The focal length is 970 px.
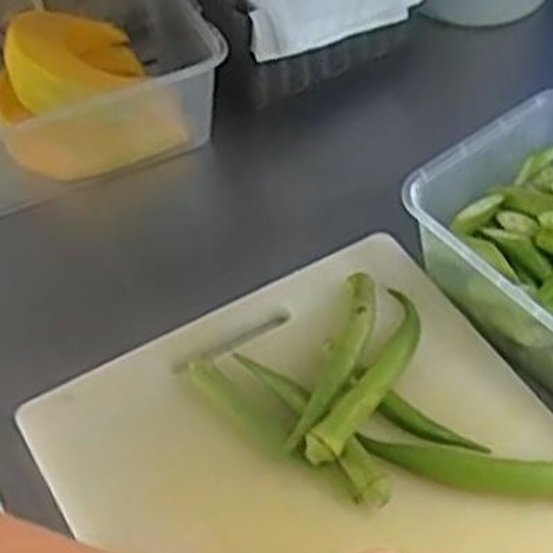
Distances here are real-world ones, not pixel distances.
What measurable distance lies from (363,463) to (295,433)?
38 millimetres

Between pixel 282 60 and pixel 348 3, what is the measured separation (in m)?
0.069

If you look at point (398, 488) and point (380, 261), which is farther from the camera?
point (380, 261)

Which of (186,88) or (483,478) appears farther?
(186,88)

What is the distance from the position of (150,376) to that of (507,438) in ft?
0.653

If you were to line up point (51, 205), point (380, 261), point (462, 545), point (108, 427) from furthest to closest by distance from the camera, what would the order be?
point (51, 205), point (380, 261), point (108, 427), point (462, 545)

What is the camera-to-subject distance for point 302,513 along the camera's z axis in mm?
486

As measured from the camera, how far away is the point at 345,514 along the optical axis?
48.6cm

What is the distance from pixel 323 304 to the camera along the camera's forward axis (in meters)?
0.577

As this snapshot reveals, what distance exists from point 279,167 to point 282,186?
1.9cm

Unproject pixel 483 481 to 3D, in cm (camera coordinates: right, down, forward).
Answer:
(10.6, 10.5, 49.1)

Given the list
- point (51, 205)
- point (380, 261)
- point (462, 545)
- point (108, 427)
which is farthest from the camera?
point (51, 205)

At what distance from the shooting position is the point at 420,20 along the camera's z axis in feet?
2.447

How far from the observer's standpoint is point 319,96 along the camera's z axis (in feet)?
2.342

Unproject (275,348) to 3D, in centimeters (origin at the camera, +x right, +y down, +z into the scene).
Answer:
(-0.1, 4.2, 56.4)

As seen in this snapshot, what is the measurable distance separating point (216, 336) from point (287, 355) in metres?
0.045

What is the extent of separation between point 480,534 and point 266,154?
13.53 inches

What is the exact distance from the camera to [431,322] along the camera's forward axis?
22.45 inches

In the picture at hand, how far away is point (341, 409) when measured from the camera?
0.499 meters

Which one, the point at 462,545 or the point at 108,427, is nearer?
the point at 462,545

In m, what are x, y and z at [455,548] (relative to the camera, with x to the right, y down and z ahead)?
(0.088, 0.133, 0.470)

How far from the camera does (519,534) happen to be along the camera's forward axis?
47.4cm

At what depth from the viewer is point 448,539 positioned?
18.62 inches
